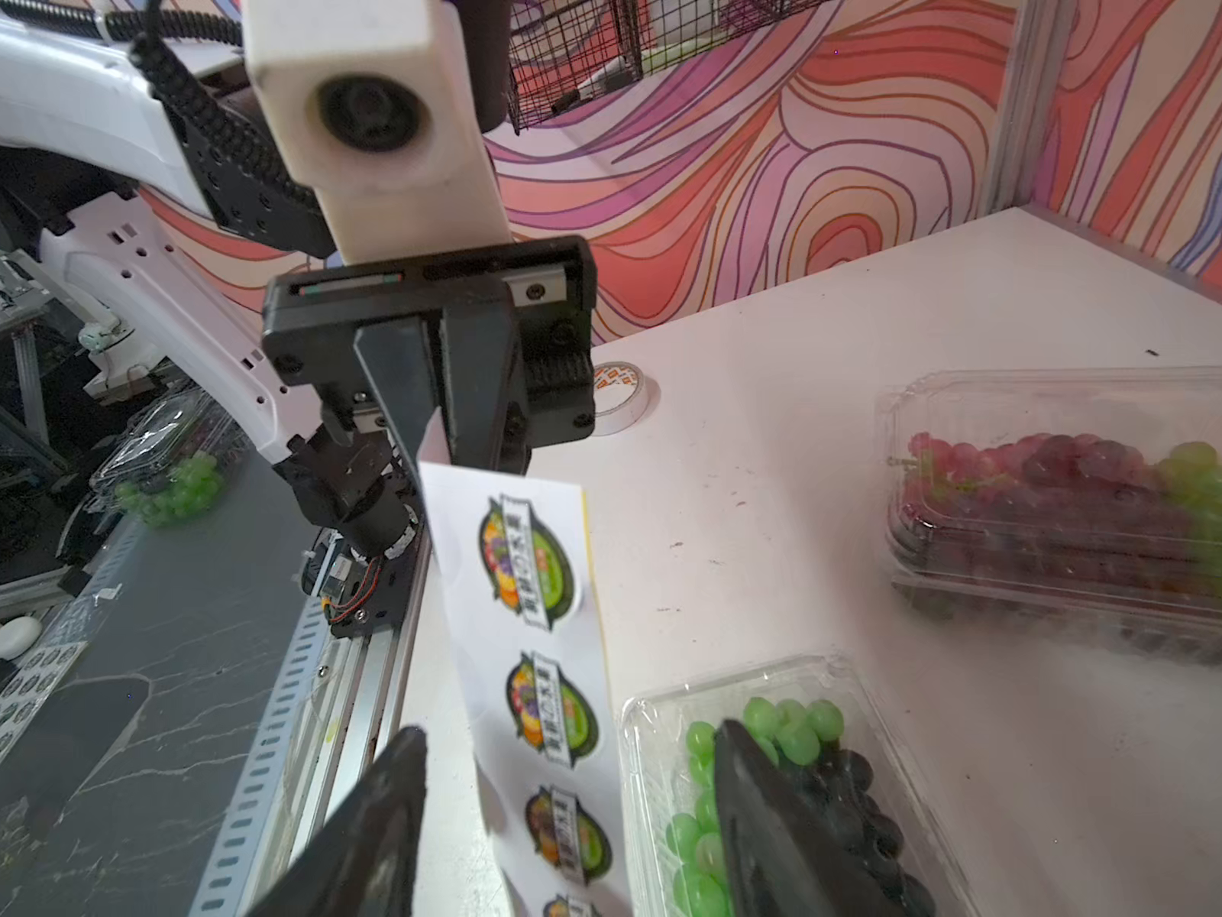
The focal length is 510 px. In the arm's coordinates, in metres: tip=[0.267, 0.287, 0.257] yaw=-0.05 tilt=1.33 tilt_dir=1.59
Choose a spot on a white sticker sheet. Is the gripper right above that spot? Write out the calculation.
White sticker sheet: pixel (509, 526)
Where the gripper would land: (577, 750)
Offset right in the picture ≈ 0.000 m
Offset up in the picture ≈ 0.013 m
Picture right, in the arm's axes = (cos(yaw), sin(yaw)) = (cos(-0.05), sin(-0.05)) = (0.999, -0.050)
Picture up, in the arm's axes = (-sin(yaw), cos(yaw)) = (0.050, 0.999)
Move = offset right × picture right + offset up × picture up = 0.000 × (0.999, -0.050) + 0.013 × (0.050, 0.999) = (0.001, 0.013) m
Goal = tip + move = (0.267, 0.287) + (0.001, 0.013) = (0.268, 0.300) m
Length of the move = √(0.001² + 0.013²) = 0.013 m
Lined up (within 0.02 m)? 0.013 < 0.02, so yes
